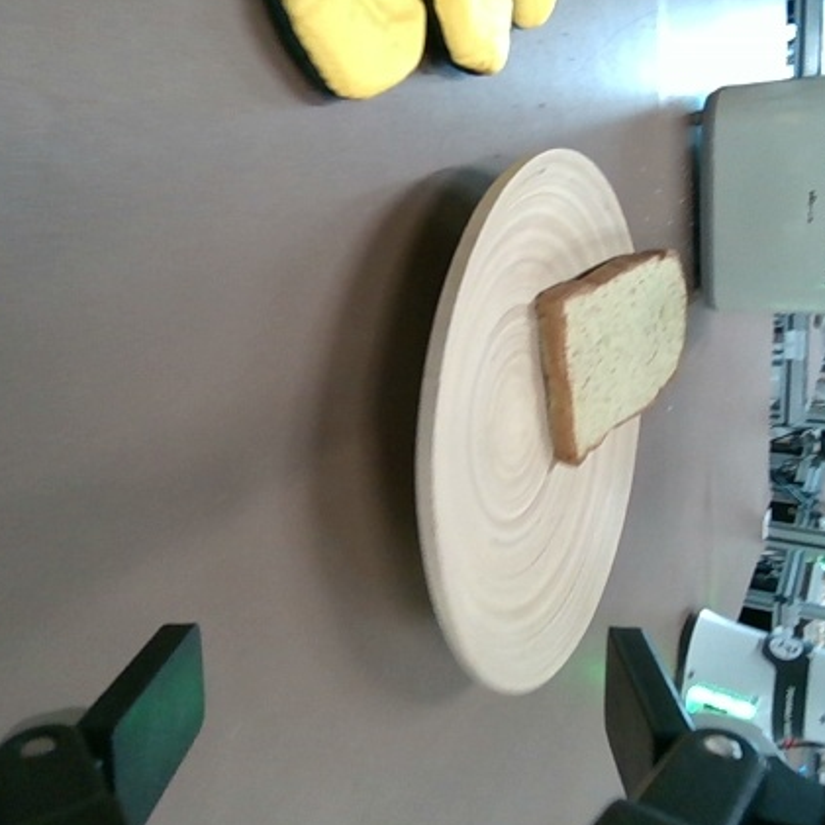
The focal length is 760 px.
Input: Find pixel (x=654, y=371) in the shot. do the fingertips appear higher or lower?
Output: Lower
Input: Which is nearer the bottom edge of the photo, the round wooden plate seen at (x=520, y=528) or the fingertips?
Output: The fingertips
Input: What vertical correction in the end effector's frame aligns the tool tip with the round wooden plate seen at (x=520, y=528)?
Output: 4.7 cm down
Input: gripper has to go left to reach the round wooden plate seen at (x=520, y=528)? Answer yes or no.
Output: No
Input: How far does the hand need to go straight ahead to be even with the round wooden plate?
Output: Approx. 29.3 cm
